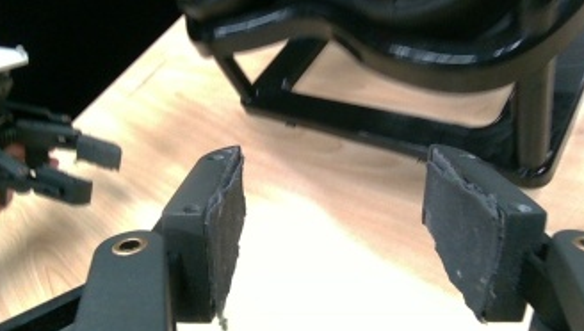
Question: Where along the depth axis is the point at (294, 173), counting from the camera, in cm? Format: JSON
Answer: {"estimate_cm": 30.8}

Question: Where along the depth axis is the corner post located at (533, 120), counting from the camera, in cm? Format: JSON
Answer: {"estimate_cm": 18.6}

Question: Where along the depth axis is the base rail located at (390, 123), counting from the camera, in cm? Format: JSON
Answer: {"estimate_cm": 28.0}

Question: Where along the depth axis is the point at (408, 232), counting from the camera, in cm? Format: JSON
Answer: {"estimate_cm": 23.7}

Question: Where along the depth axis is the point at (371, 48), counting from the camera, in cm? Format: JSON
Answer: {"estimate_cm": 18.3}

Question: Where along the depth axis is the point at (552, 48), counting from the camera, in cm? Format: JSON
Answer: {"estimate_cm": 15.1}

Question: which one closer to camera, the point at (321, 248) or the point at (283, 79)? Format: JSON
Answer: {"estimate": "point at (321, 248)"}

